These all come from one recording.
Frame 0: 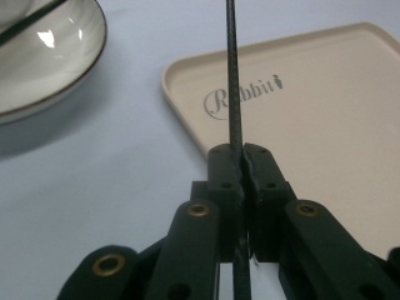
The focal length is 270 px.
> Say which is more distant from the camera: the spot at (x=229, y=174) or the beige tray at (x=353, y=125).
The beige tray at (x=353, y=125)
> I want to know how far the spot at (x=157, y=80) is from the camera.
~23.9 cm
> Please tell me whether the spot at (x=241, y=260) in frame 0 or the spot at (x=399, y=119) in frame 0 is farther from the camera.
The spot at (x=399, y=119) in frame 0
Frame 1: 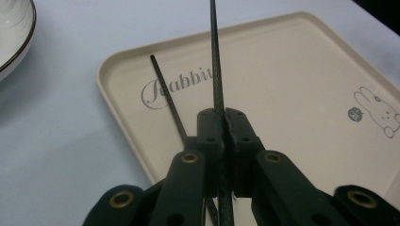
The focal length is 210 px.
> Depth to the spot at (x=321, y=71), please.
~29.3 cm
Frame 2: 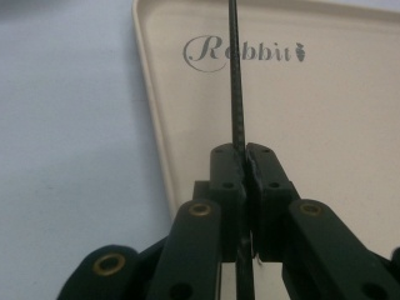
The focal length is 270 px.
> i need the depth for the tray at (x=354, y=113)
~19.7 cm
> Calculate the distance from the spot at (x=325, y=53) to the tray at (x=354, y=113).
~5.7 cm
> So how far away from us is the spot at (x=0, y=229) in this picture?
~11.3 cm
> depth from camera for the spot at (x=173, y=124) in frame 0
~21.8 cm
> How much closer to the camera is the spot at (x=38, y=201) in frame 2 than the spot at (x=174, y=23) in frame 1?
13.6 cm
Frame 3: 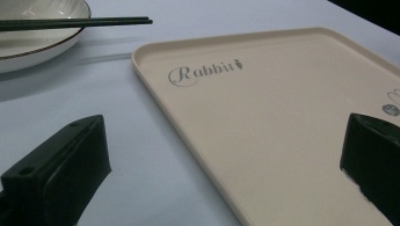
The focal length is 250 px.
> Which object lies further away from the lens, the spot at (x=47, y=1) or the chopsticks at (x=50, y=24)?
The spot at (x=47, y=1)
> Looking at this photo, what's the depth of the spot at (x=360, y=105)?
~29.5 cm
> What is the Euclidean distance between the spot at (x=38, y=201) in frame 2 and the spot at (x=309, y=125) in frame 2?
~16.0 cm
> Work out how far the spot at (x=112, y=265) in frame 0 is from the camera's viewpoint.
~5.9 cm
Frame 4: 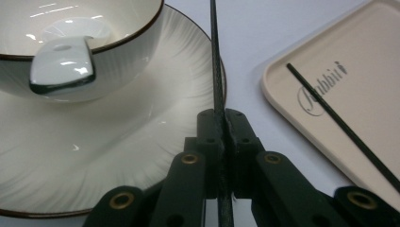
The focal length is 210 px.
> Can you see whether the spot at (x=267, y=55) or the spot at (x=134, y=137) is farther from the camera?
The spot at (x=267, y=55)
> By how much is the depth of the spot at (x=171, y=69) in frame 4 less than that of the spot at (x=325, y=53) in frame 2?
4.0 cm
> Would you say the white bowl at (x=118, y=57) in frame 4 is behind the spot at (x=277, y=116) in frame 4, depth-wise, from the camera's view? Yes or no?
No
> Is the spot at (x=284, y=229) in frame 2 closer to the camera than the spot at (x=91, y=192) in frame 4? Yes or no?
Yes
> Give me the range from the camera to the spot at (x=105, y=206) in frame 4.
~5.3 cm
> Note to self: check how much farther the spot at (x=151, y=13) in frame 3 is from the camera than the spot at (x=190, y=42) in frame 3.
~5.4 cm
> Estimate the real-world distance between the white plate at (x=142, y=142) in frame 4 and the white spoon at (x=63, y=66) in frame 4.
~8.3 cm
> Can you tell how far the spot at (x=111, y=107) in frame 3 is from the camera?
~20.7 cm
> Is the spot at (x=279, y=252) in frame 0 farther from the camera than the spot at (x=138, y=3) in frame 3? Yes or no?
No
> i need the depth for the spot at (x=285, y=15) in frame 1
~32.9 cm
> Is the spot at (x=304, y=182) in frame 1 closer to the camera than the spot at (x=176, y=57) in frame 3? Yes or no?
Yes
